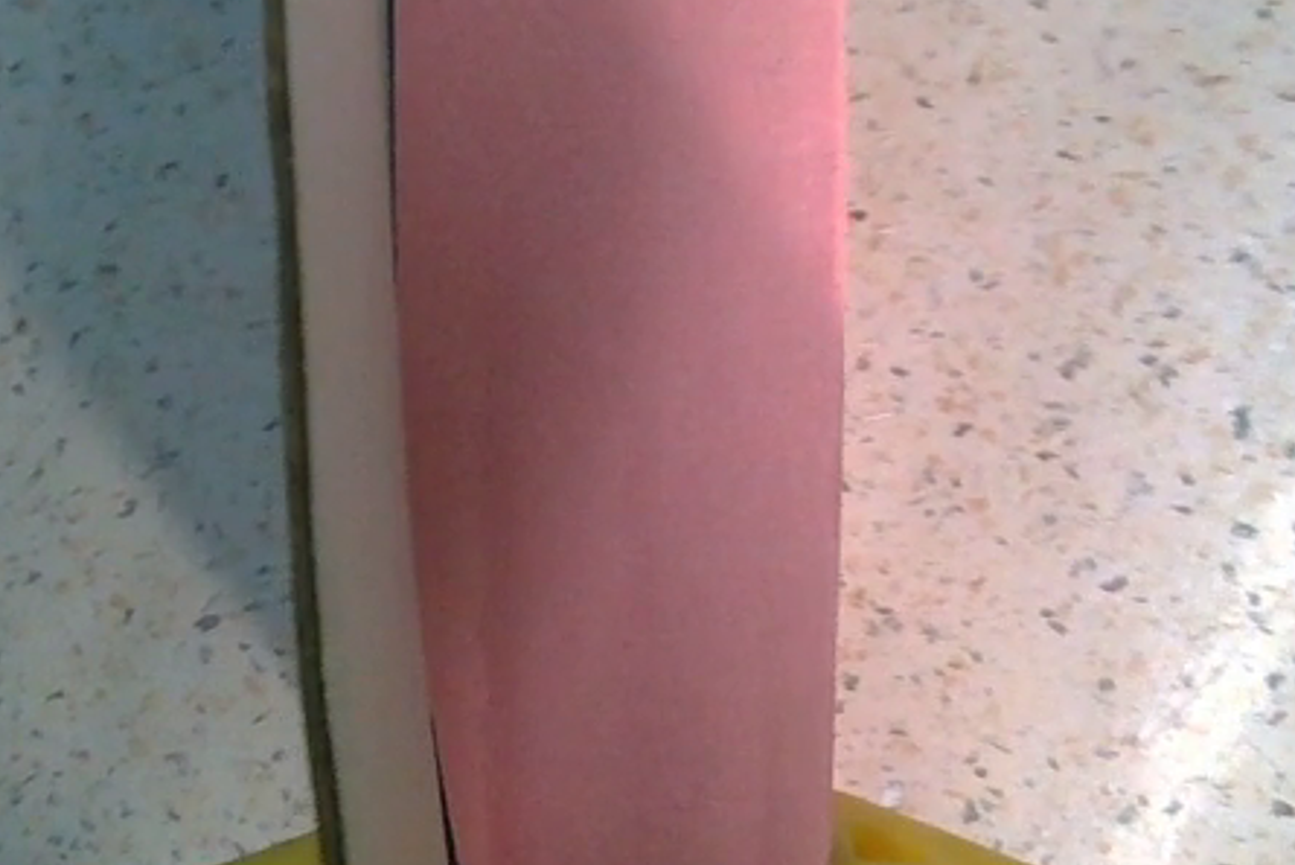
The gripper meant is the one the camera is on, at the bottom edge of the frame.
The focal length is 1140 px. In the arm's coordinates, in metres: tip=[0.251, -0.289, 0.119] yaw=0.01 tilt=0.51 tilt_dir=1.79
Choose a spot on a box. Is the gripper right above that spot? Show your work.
Box: pixel (627, 327)
Going straight down, the gripper lands at: (626, 857)
Error right in the picture ~ 0.002 m
Error up in the picture ~ 0.041 m
Picture right, in the arm's axes = (cos(yaw), sin(yaw)) = (cos(0.01), sin(0.01)) = (1.000, 0.010)
Picture up, in the arm's axes = (-sin(yaw), cos(yaw)) = (-0.010, 1.000)
Move = error right * picture right + error up * picture up = 0.002 * (1.000, 0.010) + 0.041 * (-0.010, 1.000) = (0.002, 0.041) m
Target = tip + move = (0.251, -0.289) + (0.002, 0.041) = (0.253, -0.248) m
Distance to move = sqrt(0.002**2 + 0.041**2) = 0.041 m
Lined up (within 0.02 m)? 0.041 >= 0.02, so no
